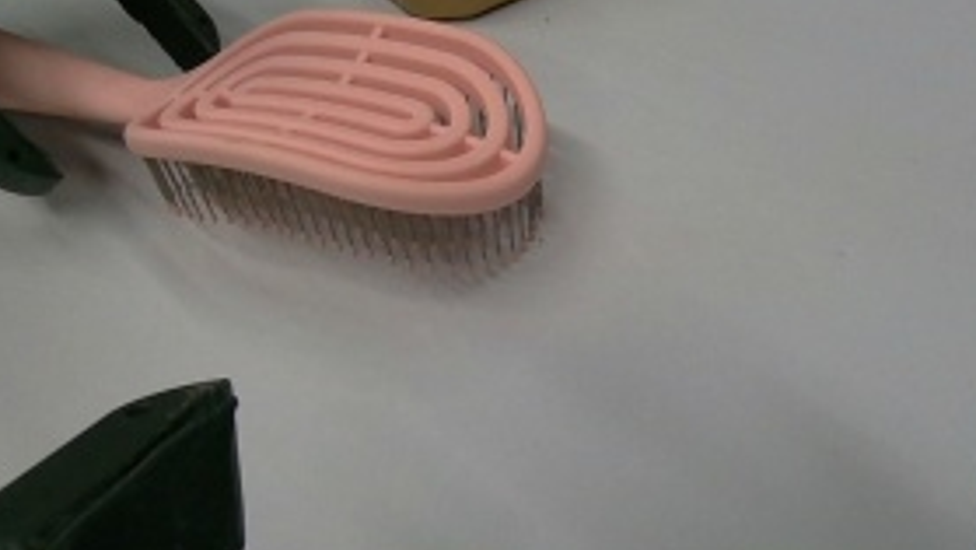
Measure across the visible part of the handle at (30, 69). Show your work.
Physical size: about 2.1 cm
Opposite edges: (19, 108), (38, 44)
Apparent size = sqrt((38 - 19)^2 + (108 - 44)^2) = 67 px
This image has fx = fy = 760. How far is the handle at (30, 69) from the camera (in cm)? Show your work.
Depth = focal length * physical size / apparent size = 760 * 2.1 / 67 = 23.8 cm
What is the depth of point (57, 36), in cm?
30.3
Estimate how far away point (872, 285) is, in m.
0.186
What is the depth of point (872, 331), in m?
0.178
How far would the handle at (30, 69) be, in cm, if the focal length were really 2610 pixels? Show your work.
Depth = focal length * physical size / apparent size = 2610 * 2.1 / 67 = 81.8 cm
